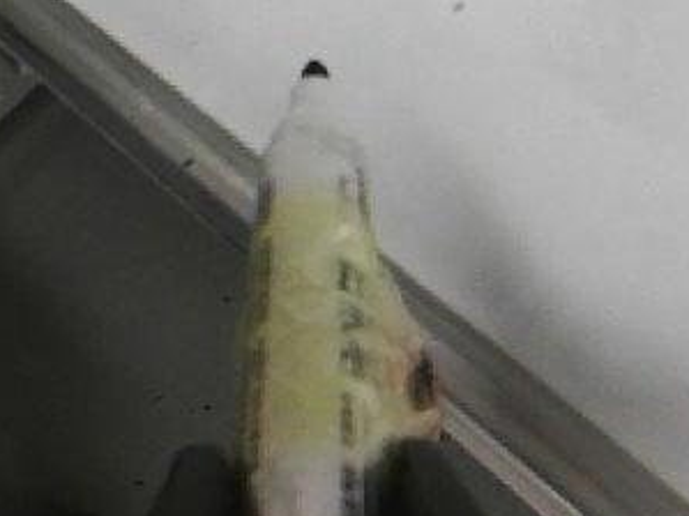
(1) Please report the distance between the lens and the spot at pixel (x=42, y=480). I need it in cm.
Solution: The spot at pixel (x=42, y=480) lies at roughly 112.9 centimetres from the camera.
(2) Answer this for the image: the spot at pixel (x=667, y=425) closer to the camera than the spot at pixel (x=155, y=293)? (yes/no)
Solution: Yes
(3) dist the spot at pixel (x=581, y=325) to the spot at pixel (x=667, y=425) (cm)?
Solution: The real-world distance between the spot at pixel (x=581, y=325) and the spot at pixel (x=667, y=425) is approximately 2.8 centimetres.
(4) Depth estimate for the spot at pixel (x=667, y=300), please. I need it in cm.
Solution: The estimated depth of the spot at pixel (x=667, y=300) from the camera is 23.9 centimetres.
(5) What depth would a depth sensor at the camera report for the spot at pixel (x=581, y=325) (cm)?
Solution: The camera is separated from the spot at pixel (x=581, y=325) by 25.5 centimetres.
(6) How long would a straight line from the spot at pixel (x=667, y=300) to the spot at pixel (x=155, y=293) be (cm)?
Solution: Between the spot at pixel (x=667, y=300) and the spot at pixel (x=155, y=293), the distance is 97.5 centimetres.
(7) Need depth of the spot at pixel (x=680, y=397) from the camera. I need it in cm.
Solution: Judging by eye, the spot at pixel (x=680, y=397) is 24.6 centimetres from the camera.
